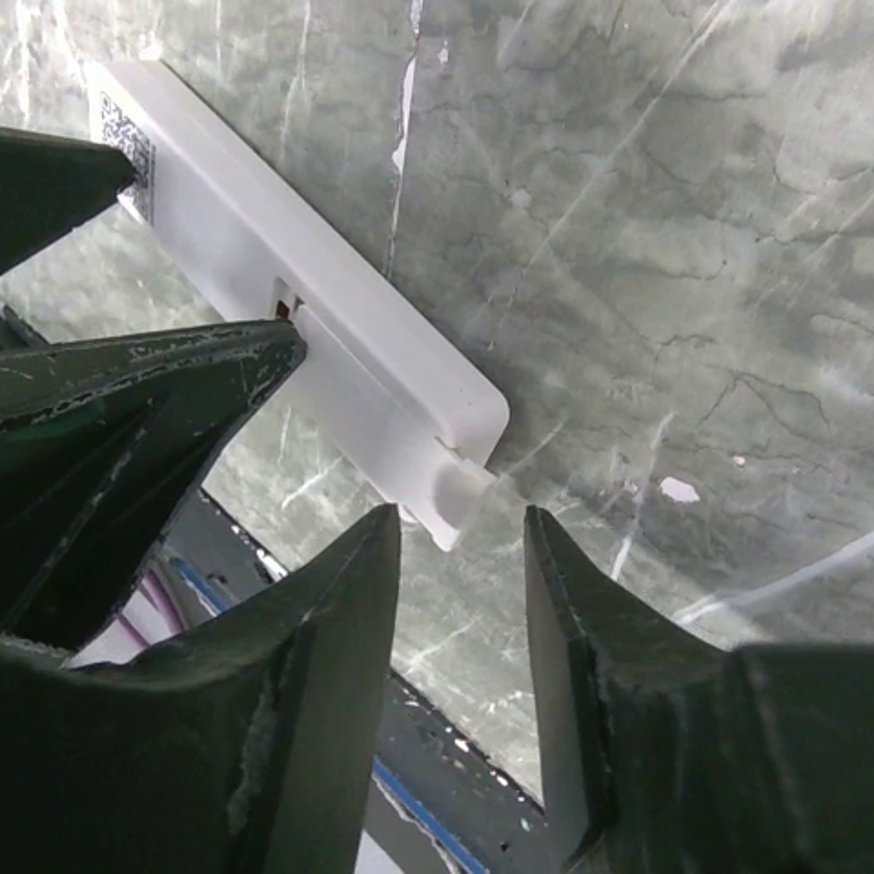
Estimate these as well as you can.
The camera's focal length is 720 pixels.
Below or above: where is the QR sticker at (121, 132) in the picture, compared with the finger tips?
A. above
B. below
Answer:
A
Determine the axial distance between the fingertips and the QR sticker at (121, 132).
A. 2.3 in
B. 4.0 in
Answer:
B
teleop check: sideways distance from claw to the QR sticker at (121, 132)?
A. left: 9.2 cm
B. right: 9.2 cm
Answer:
A
